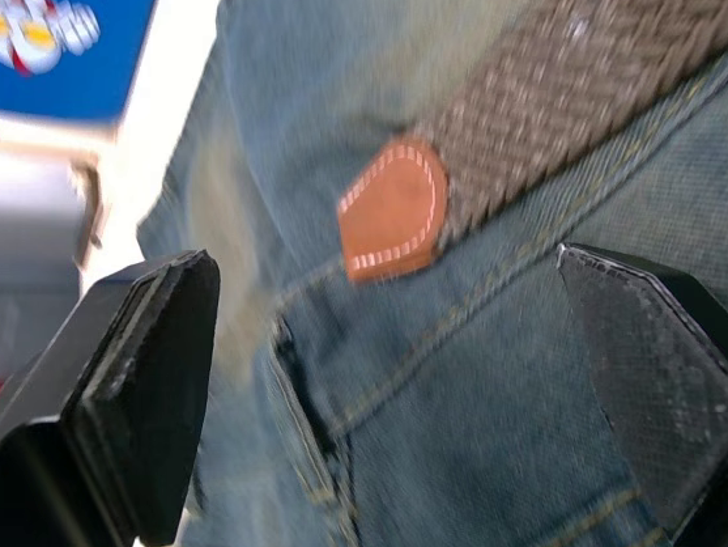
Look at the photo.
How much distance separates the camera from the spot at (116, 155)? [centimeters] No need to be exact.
58 centimeters
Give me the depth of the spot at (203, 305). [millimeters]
86 millimeters
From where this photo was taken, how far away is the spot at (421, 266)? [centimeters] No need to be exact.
13 centimeters
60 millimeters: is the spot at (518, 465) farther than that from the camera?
yep
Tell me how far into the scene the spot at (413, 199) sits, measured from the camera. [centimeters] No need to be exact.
13 centimeters
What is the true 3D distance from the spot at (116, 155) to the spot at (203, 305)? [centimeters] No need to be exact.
58 centimeters
